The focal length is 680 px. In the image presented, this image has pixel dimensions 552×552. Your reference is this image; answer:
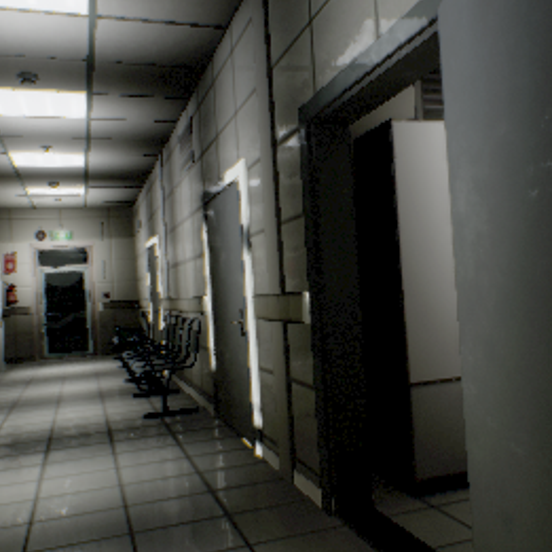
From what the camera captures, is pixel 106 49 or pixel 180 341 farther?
pixel 180 341

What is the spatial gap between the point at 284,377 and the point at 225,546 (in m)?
1.21

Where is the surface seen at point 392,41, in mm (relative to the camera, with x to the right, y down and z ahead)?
(458, -902, 2554)

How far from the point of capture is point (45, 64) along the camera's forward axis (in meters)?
6.19

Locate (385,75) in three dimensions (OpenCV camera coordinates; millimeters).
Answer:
(465, -827, 2741)

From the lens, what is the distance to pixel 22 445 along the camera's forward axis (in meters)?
6.27

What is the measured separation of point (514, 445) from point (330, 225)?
213 cm

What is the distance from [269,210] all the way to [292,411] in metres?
1.29

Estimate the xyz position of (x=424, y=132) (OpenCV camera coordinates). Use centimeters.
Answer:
(86, -82, 376)

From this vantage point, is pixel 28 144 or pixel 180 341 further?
pixel 28 144

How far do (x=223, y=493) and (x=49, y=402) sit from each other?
520cm

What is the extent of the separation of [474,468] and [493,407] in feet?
1.05

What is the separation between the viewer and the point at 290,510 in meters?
3.73

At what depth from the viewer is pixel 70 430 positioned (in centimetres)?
678

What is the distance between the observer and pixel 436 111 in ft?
14.8

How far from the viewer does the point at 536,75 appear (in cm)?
129

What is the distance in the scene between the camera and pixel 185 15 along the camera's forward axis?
5165 millimetres

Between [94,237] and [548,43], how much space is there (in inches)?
601

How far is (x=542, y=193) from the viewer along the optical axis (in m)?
1.29

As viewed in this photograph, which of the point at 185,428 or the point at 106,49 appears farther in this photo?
the point at 185,428

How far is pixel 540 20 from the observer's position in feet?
4.10

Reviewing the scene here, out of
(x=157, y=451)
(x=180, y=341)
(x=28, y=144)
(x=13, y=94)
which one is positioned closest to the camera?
(x=157, y=451)

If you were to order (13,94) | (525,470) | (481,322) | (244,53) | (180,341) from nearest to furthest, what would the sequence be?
(525,470), (481,322), (244,53), (13,94), (180,341)
